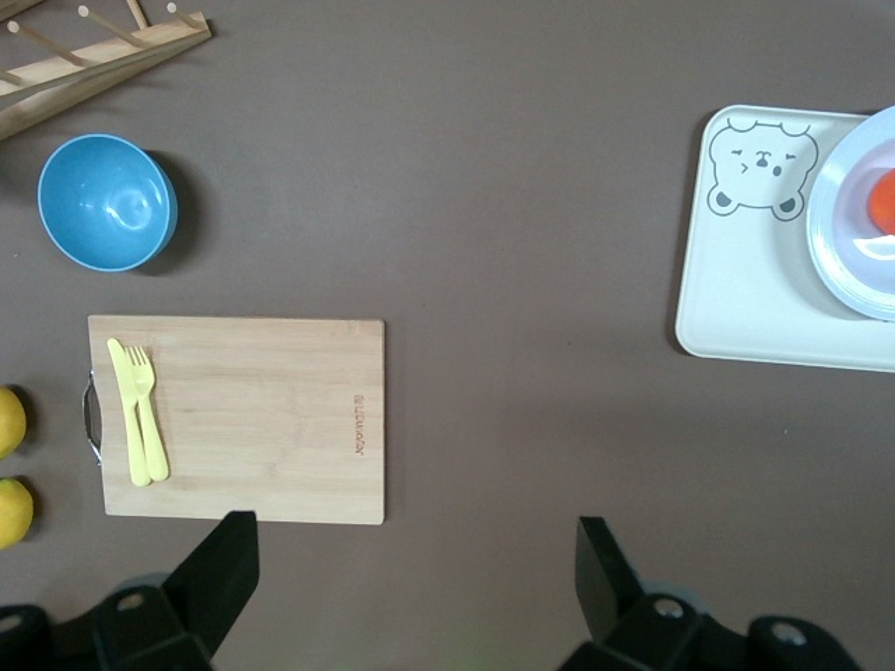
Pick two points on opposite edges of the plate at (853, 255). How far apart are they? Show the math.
Actual size ~ 18.6 cm
Edge pixels: (850, 132), (850, 308)
Size in pixels = 308 - 132 = 176 px
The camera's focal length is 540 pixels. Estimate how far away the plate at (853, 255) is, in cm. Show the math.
Distance from the camera = focal length * actual size / size in pixels = 540 * 18.6 / 176 = 57.1 cm
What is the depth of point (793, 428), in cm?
61.8
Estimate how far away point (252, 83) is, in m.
0.569
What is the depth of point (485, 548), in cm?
64.4
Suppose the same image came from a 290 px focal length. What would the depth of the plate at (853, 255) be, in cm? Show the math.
Distance from the camera = focal length * actual size / size in pixels = 290 * 18.6 / 176 = 30.6 cm
